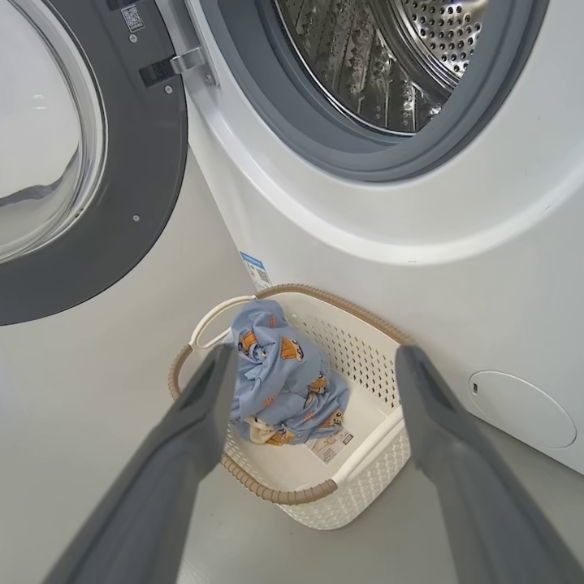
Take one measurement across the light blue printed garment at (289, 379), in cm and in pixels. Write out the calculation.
Actual size ≈ 14.5 cm
Opposite edges: (289, 443), (290, 326)
Size in pixels = √((290 - 289)² + (443 - 326)²) = 117 px
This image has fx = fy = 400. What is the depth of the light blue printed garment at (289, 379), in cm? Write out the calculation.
Distance = focal length × actual size / size in pixels = 400 × 14.5 / 117 = 49.6 cm
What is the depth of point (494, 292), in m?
0.317
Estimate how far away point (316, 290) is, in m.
0.529
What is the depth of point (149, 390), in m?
0.651
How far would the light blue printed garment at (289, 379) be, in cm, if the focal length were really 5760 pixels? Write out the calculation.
Distance = focal length × actual size / size in pixels = 5760 × 14.5 / 117 = 713.8 cm
